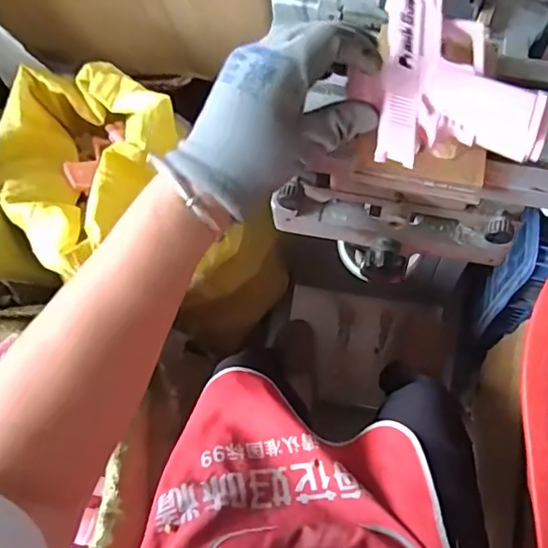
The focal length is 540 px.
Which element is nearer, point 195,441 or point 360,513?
point 360,513

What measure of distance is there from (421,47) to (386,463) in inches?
17.51

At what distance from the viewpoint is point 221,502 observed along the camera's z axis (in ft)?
1.85

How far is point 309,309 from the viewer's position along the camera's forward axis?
1153 millimetres

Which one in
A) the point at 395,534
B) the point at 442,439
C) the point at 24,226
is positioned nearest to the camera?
the point at 395,534

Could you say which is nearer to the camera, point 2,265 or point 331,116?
point 331,116

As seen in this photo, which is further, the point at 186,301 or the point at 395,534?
the point at 186,301

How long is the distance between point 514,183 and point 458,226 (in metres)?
0.07

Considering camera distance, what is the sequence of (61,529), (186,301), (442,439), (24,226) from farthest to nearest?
1. (186,301)
2. (24,226)
3. (442,439)
4. (61,529)

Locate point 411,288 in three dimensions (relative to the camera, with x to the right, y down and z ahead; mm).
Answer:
(289, 31, 1098)

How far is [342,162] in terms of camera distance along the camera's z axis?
0.41 metres

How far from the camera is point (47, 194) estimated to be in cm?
75.9

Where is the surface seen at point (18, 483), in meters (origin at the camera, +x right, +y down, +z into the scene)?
(-0.133, 0.112, 0.297)

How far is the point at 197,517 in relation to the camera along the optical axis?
55.8 centimetres

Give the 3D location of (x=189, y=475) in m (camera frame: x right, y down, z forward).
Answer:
(-0.092, 0.225, 0.598)

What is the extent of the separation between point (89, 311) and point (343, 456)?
1.401 feet

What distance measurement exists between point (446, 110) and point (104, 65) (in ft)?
1.97

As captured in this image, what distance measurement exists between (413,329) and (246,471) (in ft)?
2.02

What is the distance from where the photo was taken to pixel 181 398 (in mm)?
734

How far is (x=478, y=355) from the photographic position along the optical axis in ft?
3.35

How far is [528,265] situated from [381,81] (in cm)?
54.9

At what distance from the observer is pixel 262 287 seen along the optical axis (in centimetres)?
105.9

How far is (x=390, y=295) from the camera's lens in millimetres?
1109
